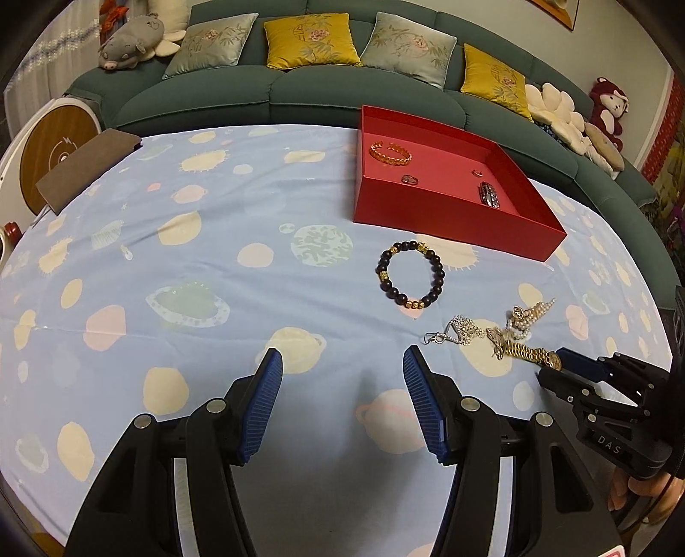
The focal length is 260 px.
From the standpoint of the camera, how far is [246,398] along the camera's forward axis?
3.21 inches

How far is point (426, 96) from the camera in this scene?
0.75 m

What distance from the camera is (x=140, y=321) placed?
152 millimetres

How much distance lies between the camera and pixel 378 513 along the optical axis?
108mm

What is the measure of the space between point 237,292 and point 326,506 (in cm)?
15.1

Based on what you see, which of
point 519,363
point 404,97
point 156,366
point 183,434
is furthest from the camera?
point 404,97

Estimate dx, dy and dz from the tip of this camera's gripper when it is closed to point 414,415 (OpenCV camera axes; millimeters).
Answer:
(43, 43, 15)

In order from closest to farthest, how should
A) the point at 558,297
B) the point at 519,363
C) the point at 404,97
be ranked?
the point at 519,363, the point at 558,297, the point at 404,97

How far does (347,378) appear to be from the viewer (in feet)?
0.51

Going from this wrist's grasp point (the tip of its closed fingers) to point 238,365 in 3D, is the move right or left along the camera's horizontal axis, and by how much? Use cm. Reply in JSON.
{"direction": "left", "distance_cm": 6.5}

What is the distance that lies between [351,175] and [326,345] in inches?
8.02

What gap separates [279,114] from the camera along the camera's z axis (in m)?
0.75

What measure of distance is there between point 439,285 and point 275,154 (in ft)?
0.84

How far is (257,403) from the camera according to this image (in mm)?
84

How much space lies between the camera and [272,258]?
0.665 feet

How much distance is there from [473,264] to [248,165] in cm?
27.3

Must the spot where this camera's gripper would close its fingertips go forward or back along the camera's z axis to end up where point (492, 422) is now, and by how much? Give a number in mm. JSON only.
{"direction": "back", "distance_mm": 66}

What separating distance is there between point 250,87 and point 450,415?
3.312ft

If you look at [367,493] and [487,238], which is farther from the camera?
[487,238]

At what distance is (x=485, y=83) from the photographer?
2.853 feet

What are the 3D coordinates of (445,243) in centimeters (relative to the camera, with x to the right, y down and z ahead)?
(9.7, -4.3, 24.0)

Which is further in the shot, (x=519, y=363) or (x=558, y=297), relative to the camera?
(x=558, y=297)

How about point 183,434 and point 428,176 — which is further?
point 428,176

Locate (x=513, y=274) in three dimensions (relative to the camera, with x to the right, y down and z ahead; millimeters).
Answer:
(171, -13, 230)

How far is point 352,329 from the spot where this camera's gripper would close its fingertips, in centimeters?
4.6

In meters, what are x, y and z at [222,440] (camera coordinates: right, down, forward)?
(-0.037, 0.046, 0.064)

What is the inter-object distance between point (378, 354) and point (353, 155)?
26.3cm
